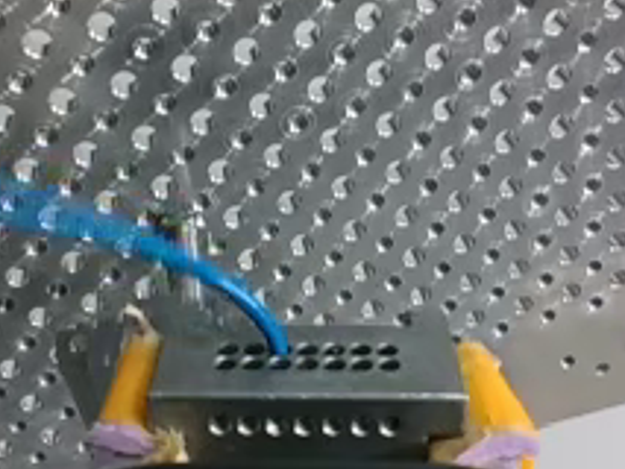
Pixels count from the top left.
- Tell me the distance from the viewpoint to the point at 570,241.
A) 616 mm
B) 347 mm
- B) 347 mm
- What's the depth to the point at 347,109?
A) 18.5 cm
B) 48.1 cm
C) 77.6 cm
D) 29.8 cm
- D) 29.8 cm
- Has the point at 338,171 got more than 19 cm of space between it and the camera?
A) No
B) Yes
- B) Yes
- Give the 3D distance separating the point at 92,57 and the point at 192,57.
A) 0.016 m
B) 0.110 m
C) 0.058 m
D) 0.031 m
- D) 0.031 m
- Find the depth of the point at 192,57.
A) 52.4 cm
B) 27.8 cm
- B) 27.8 cm
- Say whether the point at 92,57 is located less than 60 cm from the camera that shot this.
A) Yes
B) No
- A) Yes
